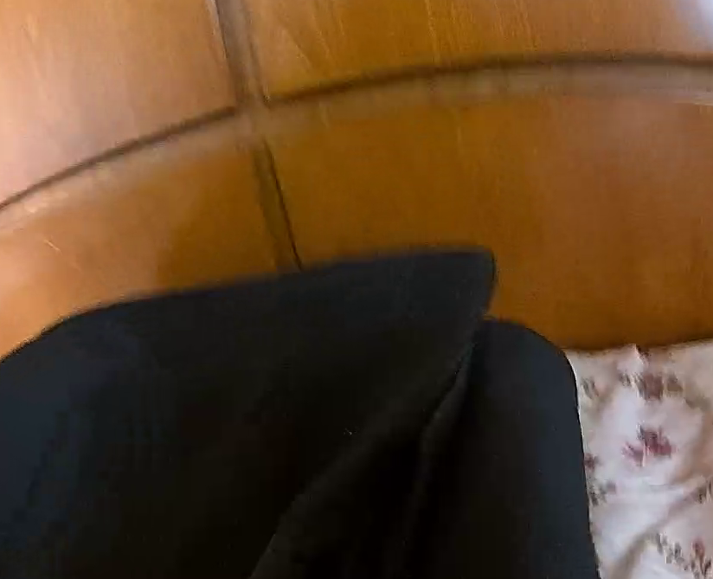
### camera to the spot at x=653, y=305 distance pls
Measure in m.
0.268 m

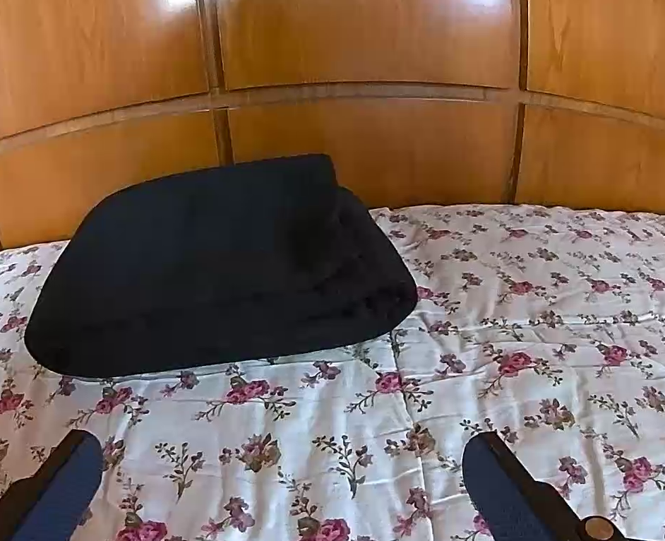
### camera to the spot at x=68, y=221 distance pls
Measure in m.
0.516 m

